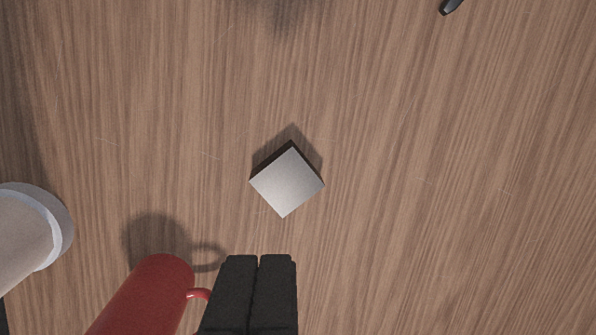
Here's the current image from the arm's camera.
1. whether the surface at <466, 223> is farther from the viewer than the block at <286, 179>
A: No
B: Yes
B
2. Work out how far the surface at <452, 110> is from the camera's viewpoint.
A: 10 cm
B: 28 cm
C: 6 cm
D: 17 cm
B
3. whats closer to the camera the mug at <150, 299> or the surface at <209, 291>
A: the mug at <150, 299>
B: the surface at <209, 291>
A
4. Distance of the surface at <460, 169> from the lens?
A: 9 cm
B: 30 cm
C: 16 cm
B
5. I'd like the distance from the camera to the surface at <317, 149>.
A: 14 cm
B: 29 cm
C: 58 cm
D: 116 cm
B
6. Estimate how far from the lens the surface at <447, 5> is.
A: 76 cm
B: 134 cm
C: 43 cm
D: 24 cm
D
